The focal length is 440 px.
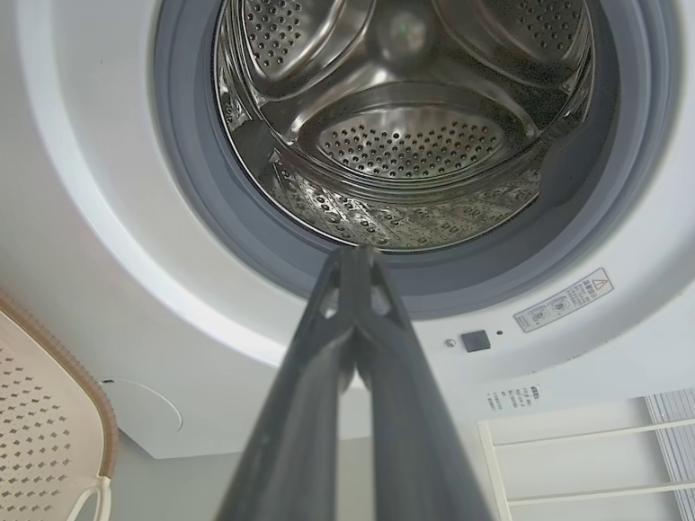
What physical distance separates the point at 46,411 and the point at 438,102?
1.994 feet

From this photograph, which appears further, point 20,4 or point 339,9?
point 339,9

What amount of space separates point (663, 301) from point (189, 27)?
1.288ft

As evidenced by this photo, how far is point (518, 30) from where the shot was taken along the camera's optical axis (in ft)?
1.85

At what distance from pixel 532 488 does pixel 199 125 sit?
2544 millimetres

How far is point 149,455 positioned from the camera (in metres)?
0.62

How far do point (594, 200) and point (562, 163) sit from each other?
5.7 cm

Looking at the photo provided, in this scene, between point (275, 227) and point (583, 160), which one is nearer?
point (583, 160)

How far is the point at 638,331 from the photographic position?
35.0 centimetres

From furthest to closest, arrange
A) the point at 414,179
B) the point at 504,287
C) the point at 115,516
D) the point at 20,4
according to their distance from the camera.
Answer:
1. the point at 414,179
2. the point at 115,516
3. the point at 504,287
4. the point at 20,4

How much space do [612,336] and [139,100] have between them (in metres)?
0.41

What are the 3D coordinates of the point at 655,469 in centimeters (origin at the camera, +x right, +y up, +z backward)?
(148.4, -101.0, -210.8)

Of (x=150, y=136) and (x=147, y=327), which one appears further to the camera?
(x=147, y=327)

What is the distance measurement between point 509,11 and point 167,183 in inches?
19.02

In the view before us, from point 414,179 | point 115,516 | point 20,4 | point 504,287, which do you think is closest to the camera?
point 20,4

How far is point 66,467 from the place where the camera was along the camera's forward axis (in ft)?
1.39

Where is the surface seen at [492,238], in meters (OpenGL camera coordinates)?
(0.132, 0.020, -0.401)

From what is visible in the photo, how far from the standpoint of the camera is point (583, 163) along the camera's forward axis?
12.75 inches

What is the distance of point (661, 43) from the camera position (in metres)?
0.24

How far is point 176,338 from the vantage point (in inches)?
17.00

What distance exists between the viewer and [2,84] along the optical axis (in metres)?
0.30

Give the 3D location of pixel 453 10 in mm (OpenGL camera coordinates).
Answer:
(140, 333, -566)

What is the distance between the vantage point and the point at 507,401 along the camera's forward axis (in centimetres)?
42.4
